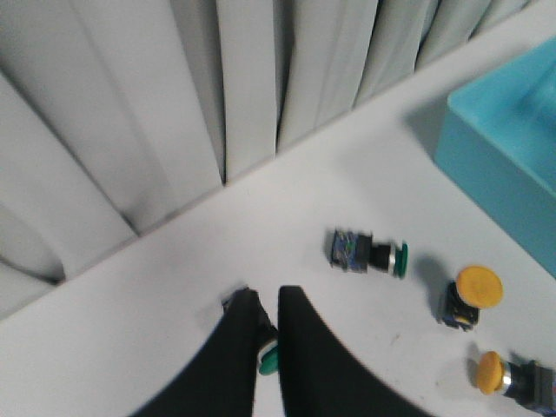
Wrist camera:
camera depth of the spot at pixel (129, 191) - 16.5 inches
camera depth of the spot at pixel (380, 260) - 17.4 inches
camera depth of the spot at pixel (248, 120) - 16.6 inches
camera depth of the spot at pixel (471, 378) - 15.9 inches
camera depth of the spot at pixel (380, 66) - 20.8 inches
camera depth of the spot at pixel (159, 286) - 18.4 inches
